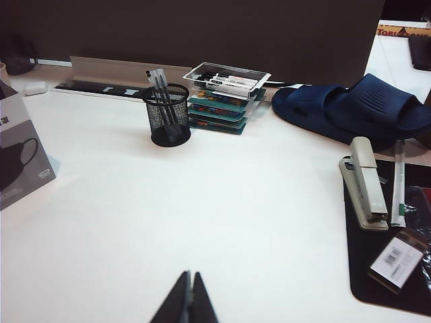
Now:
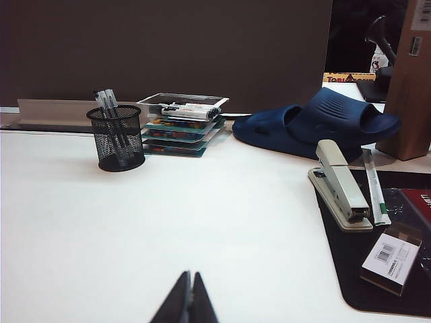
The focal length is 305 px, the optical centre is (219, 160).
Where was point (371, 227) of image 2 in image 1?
[387, 227]
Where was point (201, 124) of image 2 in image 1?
[242, 102]
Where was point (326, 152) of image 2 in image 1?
[359, 151]
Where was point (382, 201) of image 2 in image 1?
[402, 202]
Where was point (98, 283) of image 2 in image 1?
[163, 256]
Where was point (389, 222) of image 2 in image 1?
[404, 224]
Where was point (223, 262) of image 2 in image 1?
[258, 248]
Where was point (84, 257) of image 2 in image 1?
[150, 232]
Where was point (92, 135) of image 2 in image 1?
[141, 101]
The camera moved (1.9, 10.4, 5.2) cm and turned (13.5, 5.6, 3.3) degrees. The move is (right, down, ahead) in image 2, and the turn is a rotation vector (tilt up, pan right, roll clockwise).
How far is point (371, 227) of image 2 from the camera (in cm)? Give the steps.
Match in image 1: (387, 227)
Lens distortion: small
Corrected for the turn = (387, 227) rotated by (-13.5, -5.6, -3.3) degrees = (367, 293)
Parallax in y = 293 - 227 = 66 px
Pixels from centre = 293 - 160 = 133 px
Depth = (focal length * move down - pixels from centre * move ahead) / parallax = (305 * 10.4 - 133 * 5.2) / 66 = (3172 - 691.6) / 66 = 2480.4 / 66 = 37.6 cm
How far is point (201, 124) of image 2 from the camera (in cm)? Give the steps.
Match in image 1: (242, 102)
Lens distortion: small
Corrected for the turn = (242, 102) rotated by (-13.5, -5.6, -3.3) degrees = (211, 174)
Parallax in y = 174 - 124 = 50 px
Pixels from centre = 174 - 160 = 14 px
Depth = (focal length * move down - pixels from centre * move ahead) / parallax = (305 * 10.4 - 14 * 5.2) / 50 = (3172 - 72.8) / 50 = 3099.2 / 50 = 62.0 cm
